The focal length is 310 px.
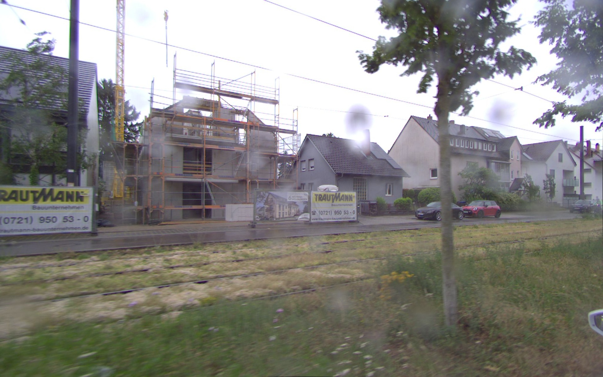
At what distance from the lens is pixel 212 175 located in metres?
21.5

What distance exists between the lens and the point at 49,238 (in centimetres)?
1152

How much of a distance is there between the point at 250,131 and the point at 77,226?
49.8ft

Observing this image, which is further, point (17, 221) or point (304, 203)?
point (304, 203)

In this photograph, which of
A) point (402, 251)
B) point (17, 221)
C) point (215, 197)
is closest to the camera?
point (402, 251)

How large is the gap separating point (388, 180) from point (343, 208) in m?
15.2

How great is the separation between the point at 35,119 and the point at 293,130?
1702 centimetres

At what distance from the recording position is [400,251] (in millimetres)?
8855

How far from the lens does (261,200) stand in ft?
54.8

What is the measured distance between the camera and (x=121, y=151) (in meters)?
22.6

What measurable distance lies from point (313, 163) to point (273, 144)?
6963 millimetres

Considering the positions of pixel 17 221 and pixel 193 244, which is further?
pixel 17 221

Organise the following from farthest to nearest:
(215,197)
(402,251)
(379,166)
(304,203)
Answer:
(379,166)
(215,197)
(304,203)
(402,251)

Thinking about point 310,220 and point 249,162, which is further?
point 249,162

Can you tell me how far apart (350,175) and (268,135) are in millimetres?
9010

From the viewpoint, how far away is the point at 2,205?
11320 mm

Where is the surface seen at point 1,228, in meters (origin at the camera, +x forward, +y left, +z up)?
(11.25, 11.00, -1.33)

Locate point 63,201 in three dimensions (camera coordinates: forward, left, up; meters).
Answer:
(12.28, 9.54, -0.40)

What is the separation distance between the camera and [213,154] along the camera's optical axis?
2398 cm

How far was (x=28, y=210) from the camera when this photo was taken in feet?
38.4

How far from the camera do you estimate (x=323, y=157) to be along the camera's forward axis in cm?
3115

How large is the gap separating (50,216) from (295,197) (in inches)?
433

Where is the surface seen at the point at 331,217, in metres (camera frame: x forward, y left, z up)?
(18.99, -1.70, -1.59)
